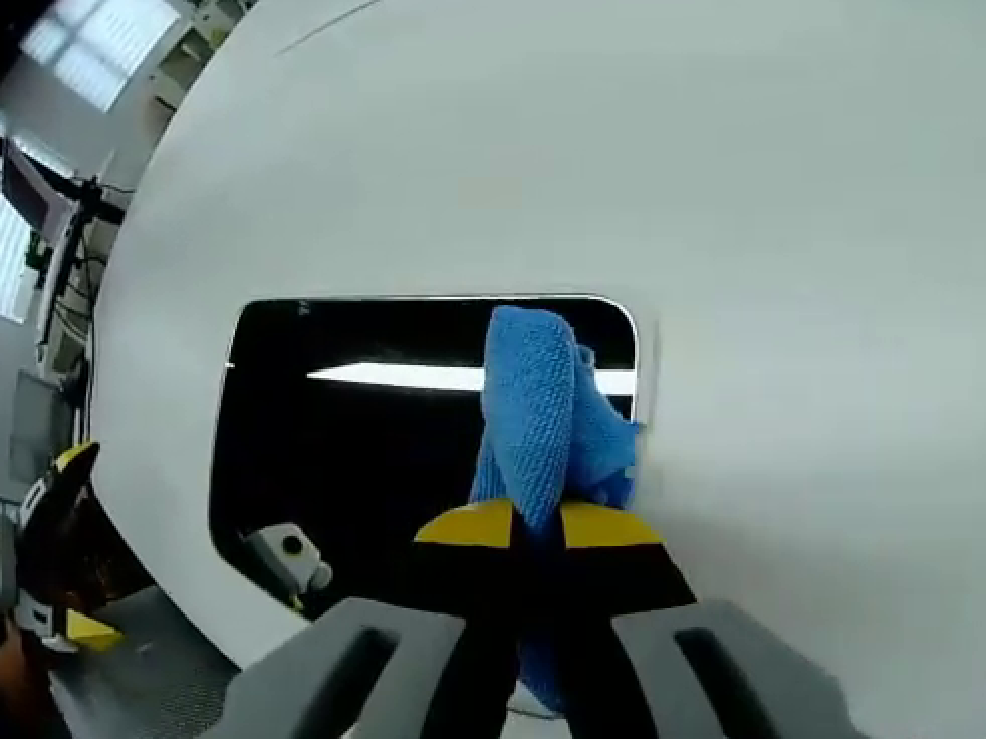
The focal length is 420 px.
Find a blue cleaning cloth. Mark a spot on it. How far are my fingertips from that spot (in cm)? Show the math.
Where the fingertips would meet: at (548, 483), depth ≈ 12.8 cm
Blue cleaning cloth: at (555, 436), depth ≈ 9.8 cm
Forward = object depth - fingertip depth = 9.8 - 12.8 = -3.0 cm
Right of the fingertips ≈ -0.1 cm
Down from the fingertips ≈ -2.5 cm
Straight-line distance = √(forward² + right² + down²) = √((-3.0)² + (-0.1)² + (-2.5)²) = 3.9 cm
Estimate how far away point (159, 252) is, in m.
0.346
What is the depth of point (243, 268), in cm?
24.8
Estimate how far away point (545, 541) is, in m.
0.088
